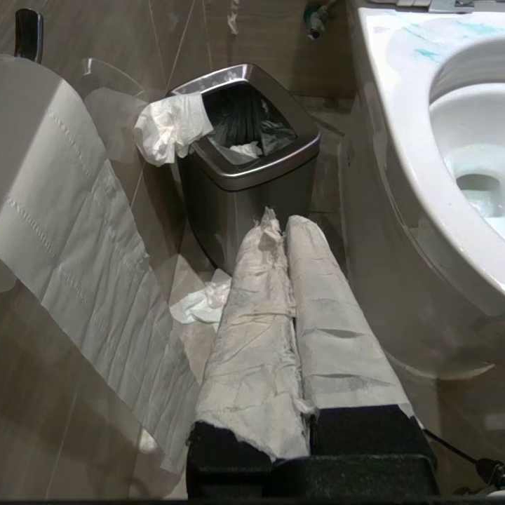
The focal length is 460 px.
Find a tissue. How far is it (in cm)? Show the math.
Location: (174, 123)
Edges: (135, 142), (207, 117)
Size in the image = √((207 - 135)² + (142 - 117)²) = 76 px
Real size ≈ 10.7 cm
Distance from the camera = focal length · real size / size in the image = 460 · 10.7 / 76 = 64.8 cm
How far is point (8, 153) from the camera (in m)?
0.206
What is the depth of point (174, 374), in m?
0.509
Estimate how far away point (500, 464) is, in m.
0.535
